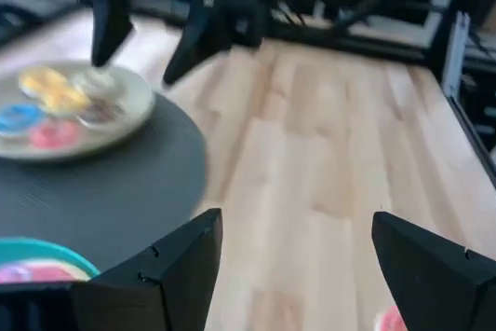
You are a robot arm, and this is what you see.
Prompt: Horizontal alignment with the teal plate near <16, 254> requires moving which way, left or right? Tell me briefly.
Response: Easy: left.

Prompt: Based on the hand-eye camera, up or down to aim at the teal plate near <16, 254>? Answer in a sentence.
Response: Nudge it down.

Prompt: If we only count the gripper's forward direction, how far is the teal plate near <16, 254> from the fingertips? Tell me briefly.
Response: Roughly 8.5 centimeters ahead of the tips.

